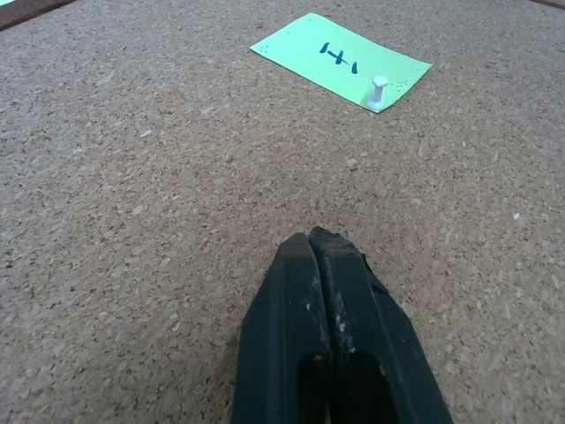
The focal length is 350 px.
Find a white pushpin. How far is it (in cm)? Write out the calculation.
Pixel: (375, 103)
Edges: (374, 110), (380, 76)
Size in the image = sqrt((380 - 374)**2 + (110 - 76)**2) = 35 px
True size ~ 1.4 cm
Distance = focal length * true size / size in the image = 350 * 1.4 / 35 = 14.0 cm
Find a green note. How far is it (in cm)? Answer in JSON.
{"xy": [320, 50], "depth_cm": 16.9}
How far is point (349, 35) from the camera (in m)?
0.178
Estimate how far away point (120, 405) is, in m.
0.078
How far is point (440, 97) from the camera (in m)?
0.153
